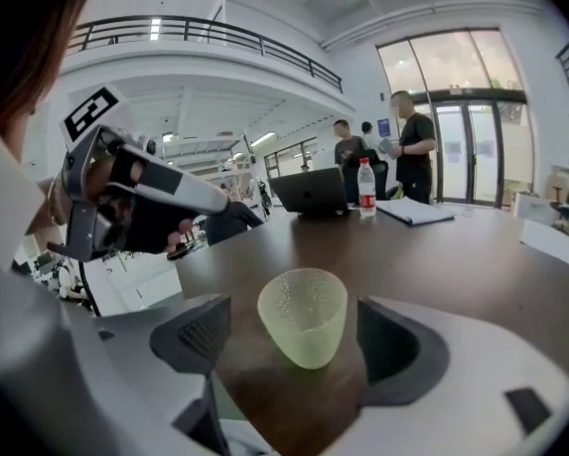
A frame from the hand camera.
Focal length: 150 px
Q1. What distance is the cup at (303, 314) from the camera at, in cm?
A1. 15.5

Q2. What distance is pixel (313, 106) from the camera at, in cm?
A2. 229.8

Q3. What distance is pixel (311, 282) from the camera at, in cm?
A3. 14.6

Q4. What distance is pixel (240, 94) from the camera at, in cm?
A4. 192.6

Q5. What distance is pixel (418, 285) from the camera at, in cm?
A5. 18.7

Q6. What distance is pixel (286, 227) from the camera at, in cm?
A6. 59.8

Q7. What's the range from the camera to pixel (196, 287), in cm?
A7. 31.0

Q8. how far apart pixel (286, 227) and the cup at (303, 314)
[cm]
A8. 45.5

